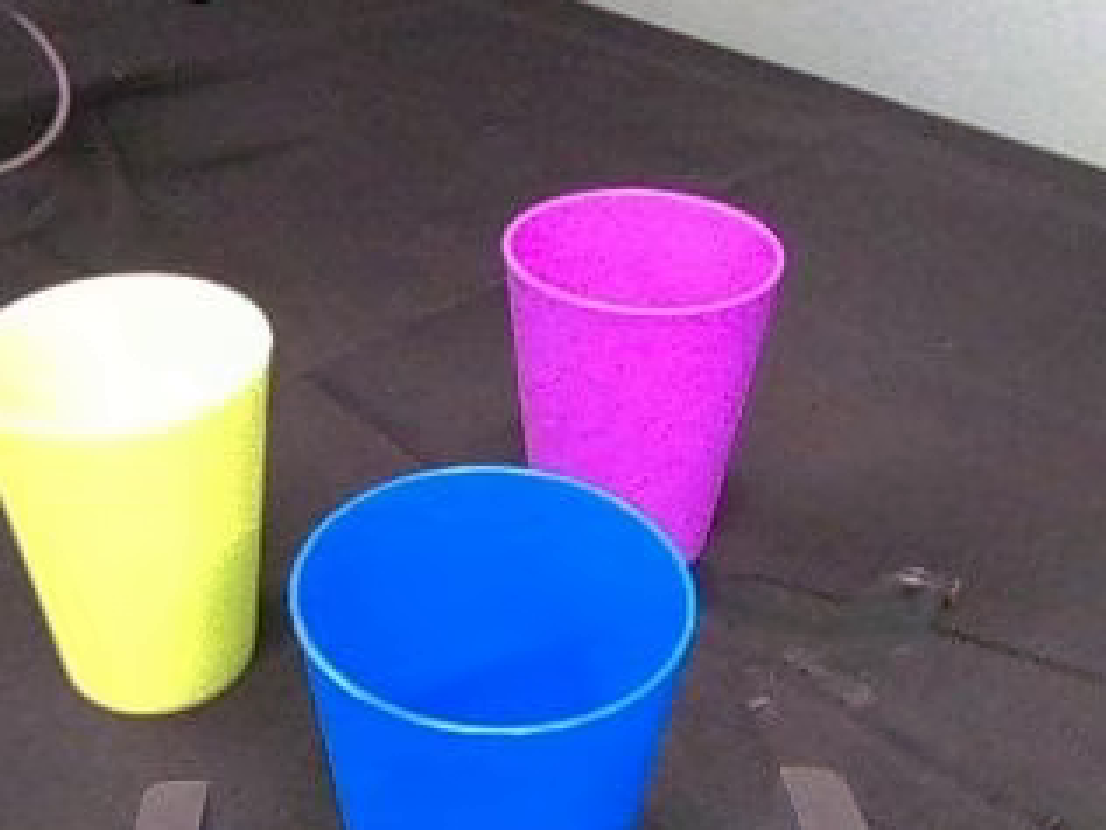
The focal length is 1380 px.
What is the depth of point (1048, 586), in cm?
33.7
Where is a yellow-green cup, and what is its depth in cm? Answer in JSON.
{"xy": [117, 488], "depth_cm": 26.1}
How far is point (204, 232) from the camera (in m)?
0.510
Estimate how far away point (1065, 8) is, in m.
0.800
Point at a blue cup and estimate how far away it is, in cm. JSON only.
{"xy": [491, 733], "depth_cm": 18.8}
